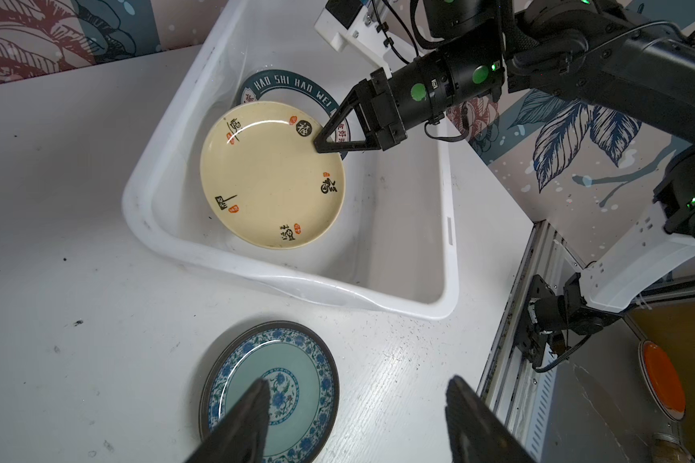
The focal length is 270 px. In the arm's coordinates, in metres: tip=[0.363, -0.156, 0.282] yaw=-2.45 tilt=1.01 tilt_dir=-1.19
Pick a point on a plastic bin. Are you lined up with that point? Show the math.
Plastic bin: at (347, 272)
Where the gripper would land if lowered vertically: (252, 386)
Gap right in the image ≈ 0.115 m
Gap up in the image ≈ 0.142 m
Image right, in the arm's axes = (cos(yaw), sin(yaw)) = (cos(-2.45), sin(-2.45)) = (-0.770, -0.638)
Image up, in the arm's axes = (-sin(yaw), cos(yaw)) = (0.638, -0.770)
Move = gap right × image right + gap up × image up = 0.115 × (-0.770, -0.638) + 0.142 × (0.638, -0.770) = (0.002, -0.183) m
Target = tip + move = (0.363, -0.156) + (0.002, -0.183) = (0.365, -0.339) m
Length of the move = √(0.002² + (-0.183)²) = 0.183 m
Lined up (within 0.02 m)? 0.183 ≥ 0.02, so no
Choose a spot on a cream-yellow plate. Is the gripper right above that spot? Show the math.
Cream-yellow plate: at (272, 185)
Where the gripper would land if lowered vertically: (252, 386)
Gap right in the image ≈ -0.021 m, ignoring height (the point only appears right of the landing spot because of the viewpoint)
Gap up in the image ≈ 0.188 m
Image right, in the arm's axes = (cos(yaw), sin(yaw)) = (cos(-2.45), sin(-2.45)) = (-0.770, -0.638)
Image up, in the arm's axes = (-sin(yaw), cos(yaw)) = (0.638, -0.770)
Move = gap right × image right + gap up × image up = -0.021 × (-0.770, -0.638) + 0.188 × (0.638, -0.770) = (0.136, -0.131) m
Target = tip + move = (0.363, -0.156) + (0.136, -0.131) = (0.499, -0.287) m
Length of the move = √(0.136² + (-0.131)²) = 0.189 m
Lined up (within 0.02 m)? 0.189 ≥ 0.02, so no
